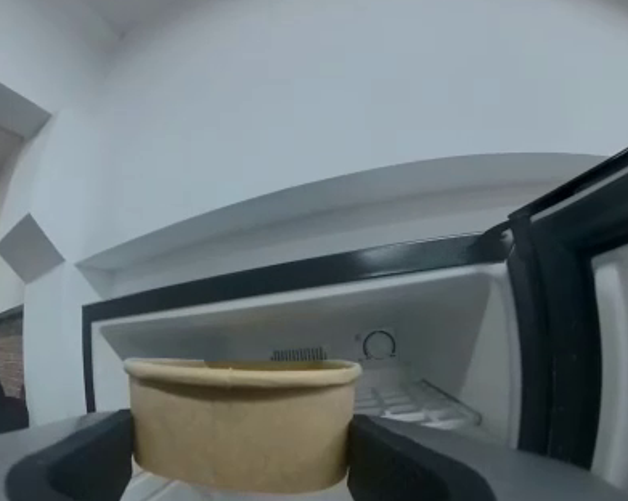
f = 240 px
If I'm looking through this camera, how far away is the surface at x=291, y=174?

53.2 cm.

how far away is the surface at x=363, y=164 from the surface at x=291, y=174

15.0 cm.

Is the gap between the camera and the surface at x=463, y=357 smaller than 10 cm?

No.

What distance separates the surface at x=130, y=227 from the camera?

56.2 cm.

